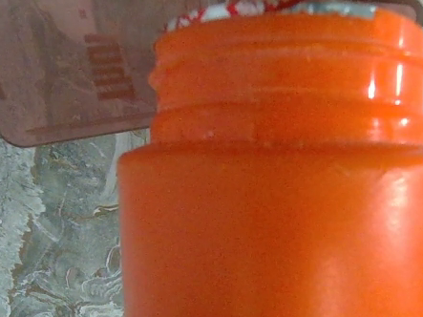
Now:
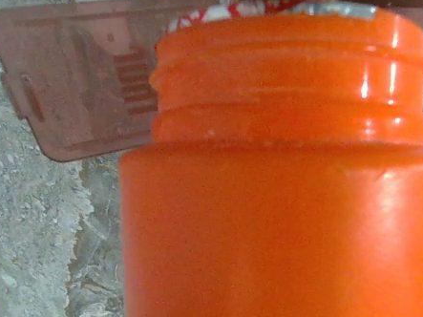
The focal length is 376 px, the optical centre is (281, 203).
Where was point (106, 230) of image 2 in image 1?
[58, 232]
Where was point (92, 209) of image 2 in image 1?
[43, 209]
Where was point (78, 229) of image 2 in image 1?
[26, 231]
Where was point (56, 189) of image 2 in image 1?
[3, 186]
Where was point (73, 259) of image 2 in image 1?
[18, 264]
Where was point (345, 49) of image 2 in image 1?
moved
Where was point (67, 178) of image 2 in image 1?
[16, 174]
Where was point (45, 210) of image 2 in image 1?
out of view
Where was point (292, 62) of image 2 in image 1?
moved
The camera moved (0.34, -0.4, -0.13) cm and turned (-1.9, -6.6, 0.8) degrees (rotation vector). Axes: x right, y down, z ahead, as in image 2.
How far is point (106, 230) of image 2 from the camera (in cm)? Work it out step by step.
In image 1: (58, 232)
Lens distortion: small
Without the rotation = (58, 232) rotated by (1.9, 6.6, -0.8) degrees = (114, 221)
Disparity in y = 221 - 230 = -9 px, too small to triangulate
Depth by eye ≈ 15.9 cm
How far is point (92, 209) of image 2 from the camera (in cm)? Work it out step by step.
In image 1: (43, 209)
Lens distortion: small
Without the rotation = (43, 209) rotated by (1.9, 6.6, -0.8) degrees = (100, 199)
Disparity in y = 199 - 209 = -10 px
Pixels from centre = 199 - 203 = -4 px
Depth = (focal length × move down - pixels from centre × move ahead) / disparity = (376 × (-0.4) - (-4) × (-0.13)) / (-10) = (-150.4 - 0.52) / (-10) = -150.92 / (-10) = 15.1 cm
